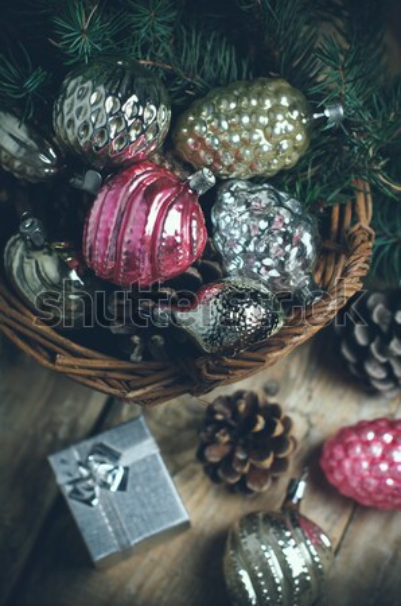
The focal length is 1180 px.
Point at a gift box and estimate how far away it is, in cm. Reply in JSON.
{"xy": [119, 492], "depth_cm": 58.2}
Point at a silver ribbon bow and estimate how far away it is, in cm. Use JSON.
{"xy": [97, 476], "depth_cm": 57.8}
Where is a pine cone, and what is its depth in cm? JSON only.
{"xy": [245, 442], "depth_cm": 58.6}
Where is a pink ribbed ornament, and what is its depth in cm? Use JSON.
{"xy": [146, 225], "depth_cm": 50.2}
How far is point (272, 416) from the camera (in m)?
0.589
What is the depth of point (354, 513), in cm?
60.6
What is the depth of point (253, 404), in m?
0.591
